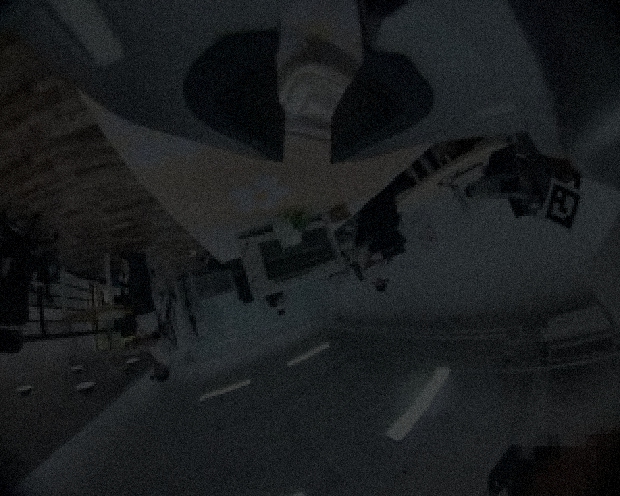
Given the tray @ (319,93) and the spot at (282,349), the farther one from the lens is the spot at (282,349).
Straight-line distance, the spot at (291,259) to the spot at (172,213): 0.47 meters.
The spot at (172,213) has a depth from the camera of 0.37 meters.
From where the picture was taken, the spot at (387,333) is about 3.31 meters away.
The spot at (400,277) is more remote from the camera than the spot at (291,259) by 2.69 meters.
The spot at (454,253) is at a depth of 2.41 meters.
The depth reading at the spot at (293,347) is 4.73 meters.
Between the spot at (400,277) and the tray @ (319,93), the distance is 3.84 meters.
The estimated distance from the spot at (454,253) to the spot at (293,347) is 4.79 meters.
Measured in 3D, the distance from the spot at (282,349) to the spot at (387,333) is 3.04 meters.
